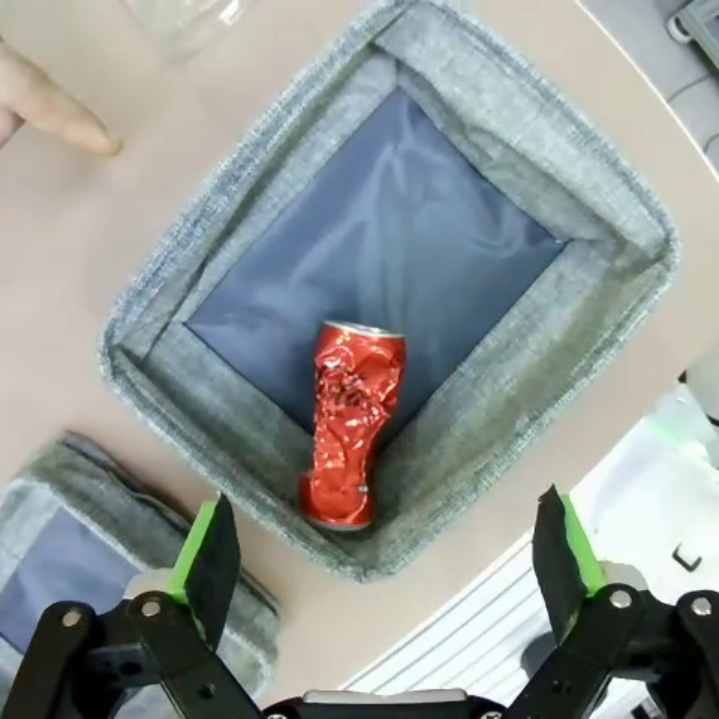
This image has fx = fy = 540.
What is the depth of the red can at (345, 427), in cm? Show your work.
Actual size: about 12.1 cm
Edge pixels: (325, 526), (367, 327)
Size in pixels = sqrt((367 - 325)^2 + (526 - 327)^2) = 203 px
Distance = focal length * actual size / size in pixels = 540 * 12.1 / 203 = 32.2 cm
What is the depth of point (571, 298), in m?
0.342
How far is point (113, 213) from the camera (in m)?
0.334
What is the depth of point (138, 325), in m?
0.299
